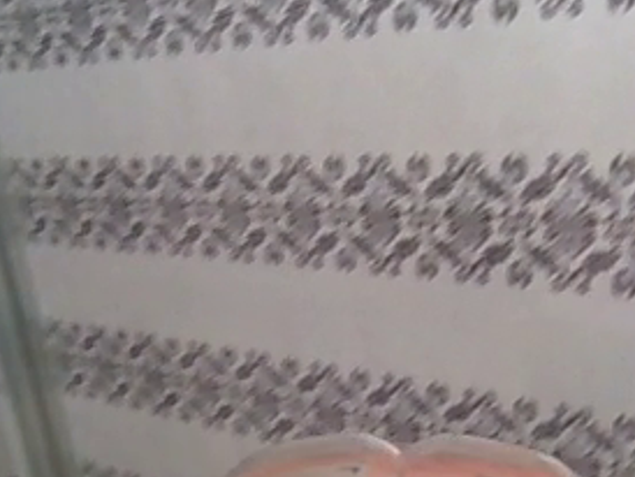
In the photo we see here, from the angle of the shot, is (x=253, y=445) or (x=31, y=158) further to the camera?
(x=31, y=158)

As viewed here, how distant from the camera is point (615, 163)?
0.434m

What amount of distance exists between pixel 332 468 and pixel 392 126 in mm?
443

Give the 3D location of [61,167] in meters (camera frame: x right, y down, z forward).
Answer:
(-0.194, -0.051, 0.726)

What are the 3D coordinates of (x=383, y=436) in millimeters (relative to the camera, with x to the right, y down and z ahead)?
(42, 127, 576)

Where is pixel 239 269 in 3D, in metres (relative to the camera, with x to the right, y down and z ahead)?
(-0.052, 0.022, 0.625)

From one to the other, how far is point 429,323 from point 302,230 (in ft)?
0.339

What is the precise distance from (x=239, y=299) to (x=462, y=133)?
0.713 ft

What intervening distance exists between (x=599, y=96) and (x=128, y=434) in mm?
497

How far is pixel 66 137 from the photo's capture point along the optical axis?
71.0cm

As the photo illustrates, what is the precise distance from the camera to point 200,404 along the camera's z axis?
0.690m

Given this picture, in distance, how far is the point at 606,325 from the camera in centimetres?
45.6

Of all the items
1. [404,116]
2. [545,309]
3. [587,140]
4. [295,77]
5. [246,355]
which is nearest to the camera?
[587,140]

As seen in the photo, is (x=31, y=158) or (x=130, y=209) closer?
(x=130, y=209)

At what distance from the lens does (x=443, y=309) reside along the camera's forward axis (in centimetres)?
52.2

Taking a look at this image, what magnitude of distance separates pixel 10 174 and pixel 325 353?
13.12 inches

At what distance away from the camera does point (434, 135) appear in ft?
1.637

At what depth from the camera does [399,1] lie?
0.495 m

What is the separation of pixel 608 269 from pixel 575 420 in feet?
0.290

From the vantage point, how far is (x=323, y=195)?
0.560 m

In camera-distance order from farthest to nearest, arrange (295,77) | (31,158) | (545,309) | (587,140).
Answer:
(31,158) → (295,77) → (545,309) → (587,140)

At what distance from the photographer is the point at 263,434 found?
65.2cm

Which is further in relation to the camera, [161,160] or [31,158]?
[31,158]
